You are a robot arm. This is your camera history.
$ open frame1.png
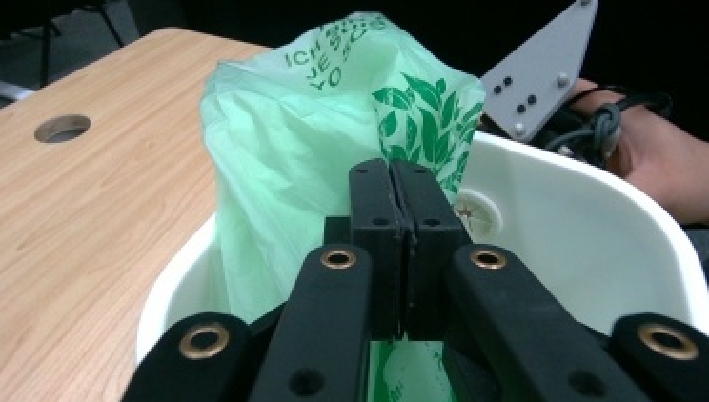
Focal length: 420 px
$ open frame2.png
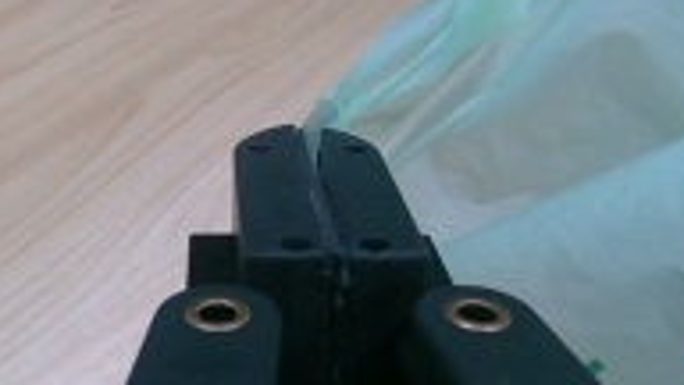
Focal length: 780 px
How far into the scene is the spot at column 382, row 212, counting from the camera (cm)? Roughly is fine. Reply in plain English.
Roughly 9 centimetres.

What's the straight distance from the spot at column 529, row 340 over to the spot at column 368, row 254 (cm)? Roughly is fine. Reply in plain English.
About 2 centimetres apart.

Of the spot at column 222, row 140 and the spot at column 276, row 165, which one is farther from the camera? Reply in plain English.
The spot at column 222, row 140 sits farther back.

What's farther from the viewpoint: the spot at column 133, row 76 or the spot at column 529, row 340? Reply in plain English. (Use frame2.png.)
That's the spot at column 133, row 76.

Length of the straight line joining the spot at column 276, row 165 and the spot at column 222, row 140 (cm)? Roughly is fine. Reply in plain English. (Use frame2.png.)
Just about 21 centimetres.

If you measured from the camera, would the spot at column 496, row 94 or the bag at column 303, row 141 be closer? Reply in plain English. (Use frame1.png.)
The bag at column 303, row 141, I think.

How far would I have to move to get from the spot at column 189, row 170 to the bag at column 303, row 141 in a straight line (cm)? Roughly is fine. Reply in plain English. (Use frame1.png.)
Estimated: 26 centimetres.

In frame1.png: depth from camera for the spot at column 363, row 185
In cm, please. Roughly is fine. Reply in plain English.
The spot at column 363, row 185 sits about 10 centimetres away.

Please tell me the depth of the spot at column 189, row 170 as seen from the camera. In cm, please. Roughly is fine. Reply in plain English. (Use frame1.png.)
37 centimetres.

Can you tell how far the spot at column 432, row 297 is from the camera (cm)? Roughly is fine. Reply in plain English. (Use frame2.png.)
I'd estimate 8 centimetres.

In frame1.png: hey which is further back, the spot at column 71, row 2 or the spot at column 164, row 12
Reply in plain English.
Looks like the spot at column 71, row 2.

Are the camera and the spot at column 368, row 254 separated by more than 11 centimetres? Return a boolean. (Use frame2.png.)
False

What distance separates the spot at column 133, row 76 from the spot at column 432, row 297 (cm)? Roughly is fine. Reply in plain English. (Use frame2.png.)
Roughly 28 centimetres in a straight line.

